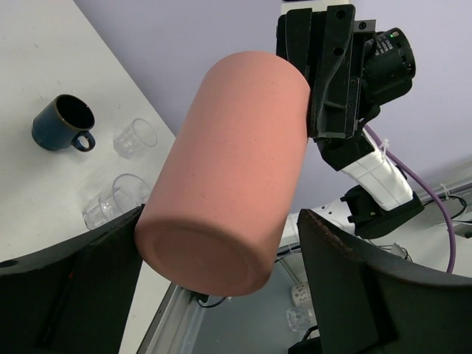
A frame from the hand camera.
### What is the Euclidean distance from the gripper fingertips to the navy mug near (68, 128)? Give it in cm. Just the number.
37.1

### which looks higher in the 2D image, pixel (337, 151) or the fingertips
pixel (337, 151)

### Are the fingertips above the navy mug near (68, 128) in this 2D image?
no

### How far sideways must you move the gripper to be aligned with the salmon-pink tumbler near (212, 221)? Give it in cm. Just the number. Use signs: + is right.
-0.2

